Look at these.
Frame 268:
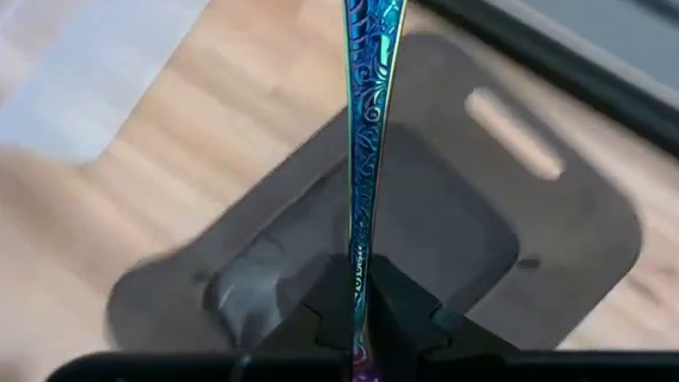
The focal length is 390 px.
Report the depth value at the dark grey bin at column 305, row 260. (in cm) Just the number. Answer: 24.1
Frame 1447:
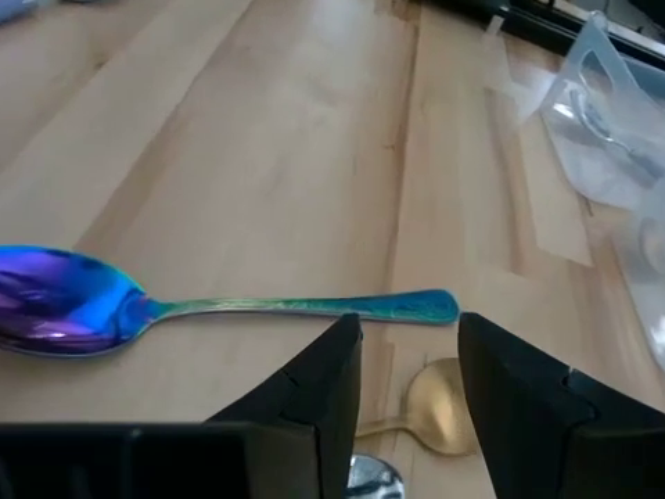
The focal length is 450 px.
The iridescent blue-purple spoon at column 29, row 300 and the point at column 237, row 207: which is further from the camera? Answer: point at column 237, row 207
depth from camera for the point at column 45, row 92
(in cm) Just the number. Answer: 24.8
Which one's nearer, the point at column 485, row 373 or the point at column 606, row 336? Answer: point at column 485, row 373
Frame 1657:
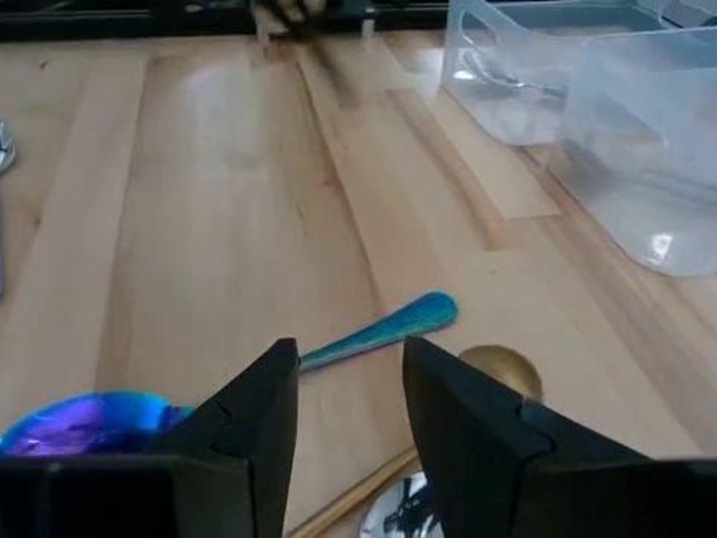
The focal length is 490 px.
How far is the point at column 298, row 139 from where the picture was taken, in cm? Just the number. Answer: 35.7
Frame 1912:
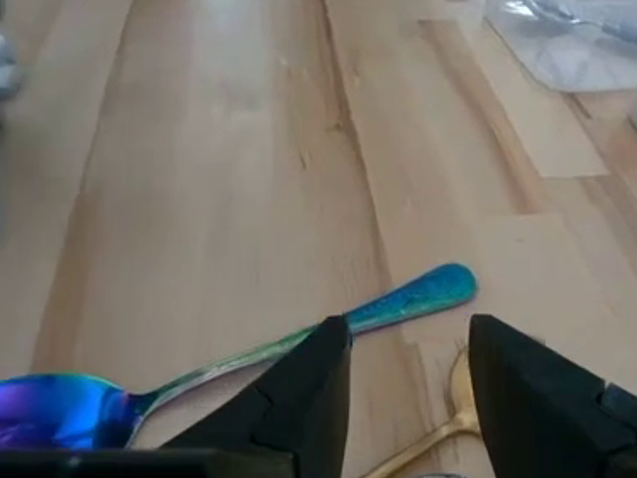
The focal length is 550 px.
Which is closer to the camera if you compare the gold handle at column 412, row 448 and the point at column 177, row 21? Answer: gold handle at column 412, row 448
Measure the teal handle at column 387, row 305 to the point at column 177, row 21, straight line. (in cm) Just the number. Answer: 27.2
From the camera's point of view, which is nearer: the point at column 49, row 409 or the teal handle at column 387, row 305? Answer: point at column 49, row 409
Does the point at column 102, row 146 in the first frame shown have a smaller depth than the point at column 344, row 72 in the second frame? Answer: yes
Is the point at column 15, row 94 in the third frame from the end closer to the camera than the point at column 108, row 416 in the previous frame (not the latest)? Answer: no
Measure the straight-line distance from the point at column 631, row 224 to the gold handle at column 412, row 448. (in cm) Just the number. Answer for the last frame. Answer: 16.5
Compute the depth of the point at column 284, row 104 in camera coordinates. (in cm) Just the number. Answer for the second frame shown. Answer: 29.5
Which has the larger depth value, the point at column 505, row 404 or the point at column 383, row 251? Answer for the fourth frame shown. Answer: point at column 383, row 251
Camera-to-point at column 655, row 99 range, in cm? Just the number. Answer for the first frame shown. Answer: 26.5
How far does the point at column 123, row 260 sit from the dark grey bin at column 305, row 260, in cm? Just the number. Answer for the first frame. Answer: 11.5
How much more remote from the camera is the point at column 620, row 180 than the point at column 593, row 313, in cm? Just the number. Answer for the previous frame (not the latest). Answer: 6.1
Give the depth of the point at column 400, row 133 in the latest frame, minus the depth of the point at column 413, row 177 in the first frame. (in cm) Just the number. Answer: 5.8
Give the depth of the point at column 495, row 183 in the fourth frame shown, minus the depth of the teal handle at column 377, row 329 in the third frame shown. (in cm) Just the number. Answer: 4.3
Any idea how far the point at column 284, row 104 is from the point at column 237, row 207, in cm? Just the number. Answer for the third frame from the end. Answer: 9.5
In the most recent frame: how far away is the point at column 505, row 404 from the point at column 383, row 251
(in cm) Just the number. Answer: 16.6
